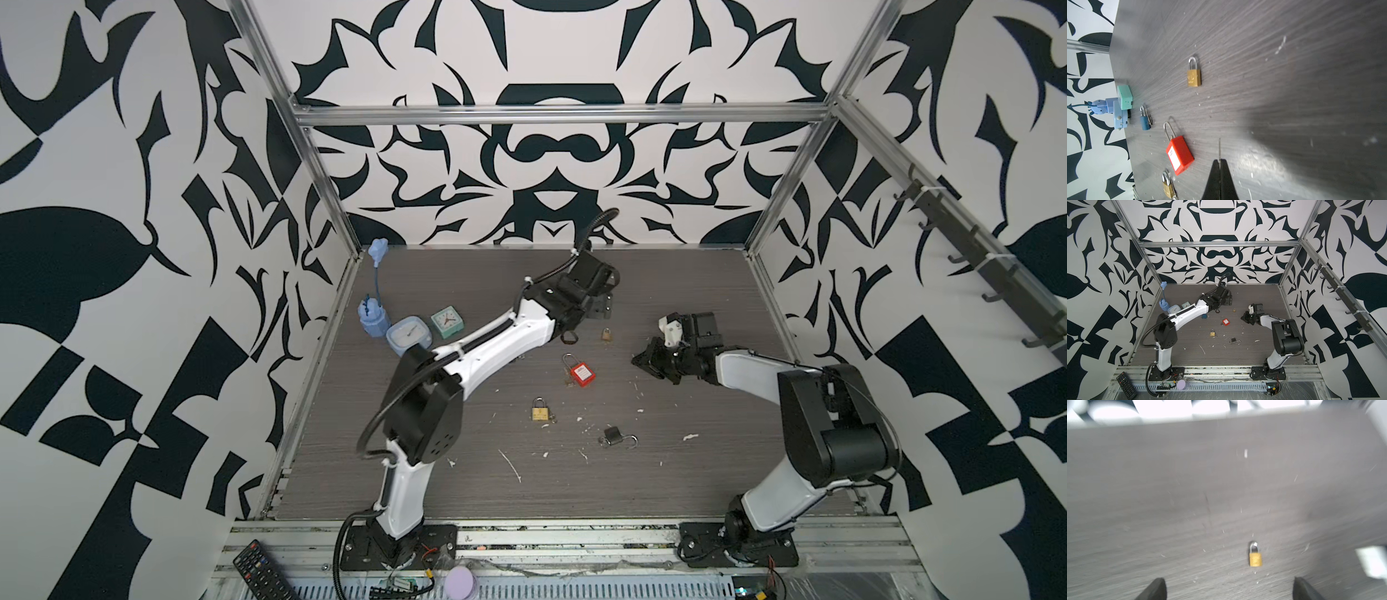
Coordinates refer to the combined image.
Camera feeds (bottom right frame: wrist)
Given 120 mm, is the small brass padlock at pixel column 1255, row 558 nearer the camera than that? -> no
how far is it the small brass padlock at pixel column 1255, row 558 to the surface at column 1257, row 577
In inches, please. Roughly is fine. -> 1 in
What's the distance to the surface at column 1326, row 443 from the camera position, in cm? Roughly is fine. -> 39 cm
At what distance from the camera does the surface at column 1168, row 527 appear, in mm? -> 279 mm
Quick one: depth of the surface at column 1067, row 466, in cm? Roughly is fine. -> 30 cm
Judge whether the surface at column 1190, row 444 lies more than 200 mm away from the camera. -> yes
